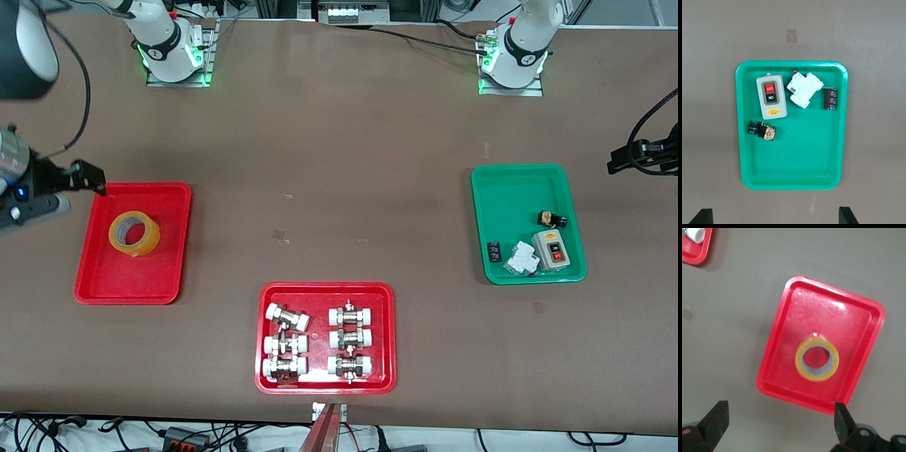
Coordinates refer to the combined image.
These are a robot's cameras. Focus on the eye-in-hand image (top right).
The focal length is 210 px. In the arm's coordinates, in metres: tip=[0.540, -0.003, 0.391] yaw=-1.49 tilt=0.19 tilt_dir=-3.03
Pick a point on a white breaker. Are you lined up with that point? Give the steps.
White breaker: pixel (804, 88)
Spot straight below the gripper: (785, 116)
Offset right in the picture: about 0.046 m
Offset up in the picture: about 0.061 m
Picture right, in the arm's axes = (cos(yaw), sin(yaw)) = (cos(-1.49), sin(-1.49)) = (0.081, -0.997)
Picture up, in the arm's axes = (-sin(yaw), cos(yaw)) = (0.997, 0.081)
Move = offset right * picture right + offset up * picture up = 0.046 * (0.081, -0.997) + 0.061 * (0.997, 0.081) = (0.065, -0.041) m
New position = tip + move = (0.540, -0.003) + (0.065, -0.041) = (0.605, -0.044) m
Length of the move = sqrt(0.065^2 + (-0.041)^2) = 0.077 m
Lined up (within 0.02 m)? 0.077 >= 0.02, so no
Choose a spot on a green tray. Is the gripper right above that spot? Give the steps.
Green tray: pixel (794, 157)
Spot straight below the gripper: (785, 116)
Offset right in the picture: about 0.020 m
Offset up in the picture: about -0.122 m
Picture right, in the arm's axes = (cos(yaw), sin(yaw)) = (cos(-1.49), sin(-1.49)) = (0.081, -0.997)
Picture up, in the arm's axes = (-sin(yaw), cos(yaw)) = (0.997, 0.081)
Move = offset right * picture right + offset up * picture up = 0.020 * (0.081, -0.997) + (-0.122) * (0.997, 0.081) = (-0.120, -0.030) m
New position = tip + move = (0.540, -0.003) + (-0.120, -0.030) = (0.420, -0.033) m
Length of the move = sqrt((-0.120)^2 + (-0.030)^2) = 0.124 m
Lined up (within 0.02 m)? 0.124 >= 0.02, so no
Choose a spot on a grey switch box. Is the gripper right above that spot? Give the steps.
Grey switch box: pixel (771, 98)
Spot straight below the gripper: (785, 116)
Offset right in the picture: about -0.029 m
Offset up in the picture: about 0.043 m
Picture right, in the arm's axes = (cos(yaw), sin(yaw)) = (cos(-1.49), sin(-1.49)) = (0.081, -0.997)
Picture up, in the arm's axes = (-sin(yaw), cos(yaw)) = (0.997, 0.081)
Move = offset right * picture right + offset up * picture up = -0.029 * (0.081, -0.997) + 0.043 * (0.997, 0.081) = (0.041, 0.032) m
New position = tip + move = (0.540, -0.003) + (0.041, 0.032) = (0.581, 0.029) m
Length of the move = sqrt(0.041^2 + 0.032^2) = 0.052 m
Lined up (within 0.02 m)? 0.052 >= 0.02, so no
